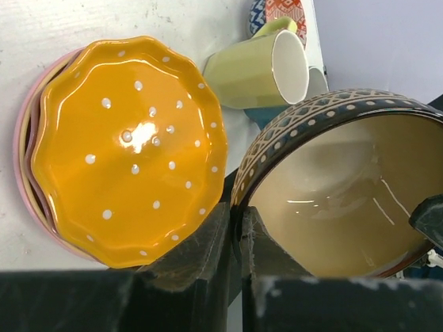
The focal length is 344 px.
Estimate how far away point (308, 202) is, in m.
0.184
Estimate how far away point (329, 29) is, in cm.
74.6
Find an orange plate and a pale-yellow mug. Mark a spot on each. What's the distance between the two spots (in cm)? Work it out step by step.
Orange plate: pixel (127, 148), depth ≈ 29.2 cm
Pale-yellow mug: pixel (257, 69), depth ≈ 36.4 cm
Gap in the image plane ≈ 14.3 cm
Depth gap = 36.4 - 29.2 = 7.2 cm
Straight-line distance = sqrt(gap in the image plane^2 + depth gap^2) = sqrt(14.3^2 + 7.2^2) = 16.0 cm
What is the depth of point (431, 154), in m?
0.158
